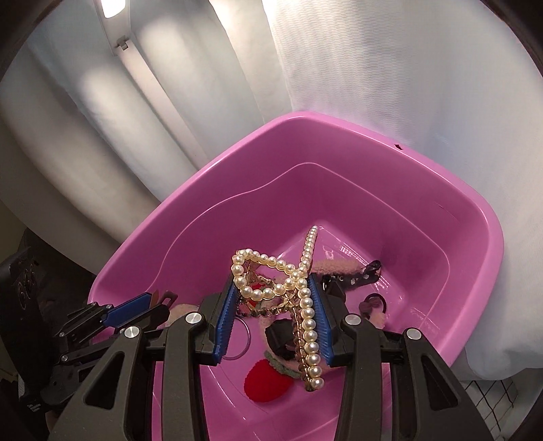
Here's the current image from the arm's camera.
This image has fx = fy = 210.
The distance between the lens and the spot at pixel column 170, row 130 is 29.6cm.
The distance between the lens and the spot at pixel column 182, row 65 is 21.8cm.
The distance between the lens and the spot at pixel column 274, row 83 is 23.3cm.
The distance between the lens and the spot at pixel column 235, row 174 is 22.2cm.
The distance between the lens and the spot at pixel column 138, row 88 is 23.2cm.
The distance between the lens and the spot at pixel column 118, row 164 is 32.4cm.
